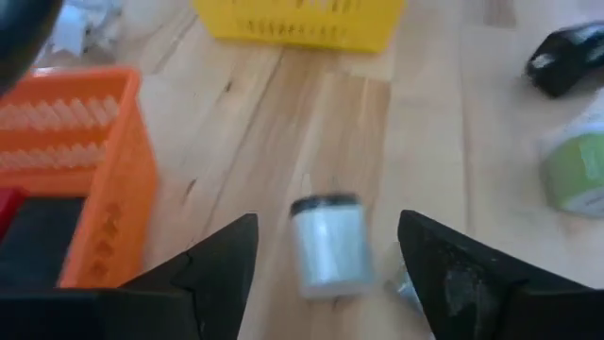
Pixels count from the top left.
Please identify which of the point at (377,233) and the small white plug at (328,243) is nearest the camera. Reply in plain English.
The small white plug at (328,243) is in front.
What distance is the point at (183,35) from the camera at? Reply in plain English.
Looks like 232 millimetres.
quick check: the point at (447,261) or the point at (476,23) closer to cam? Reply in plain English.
The point at (447,261) is nearer the lens.
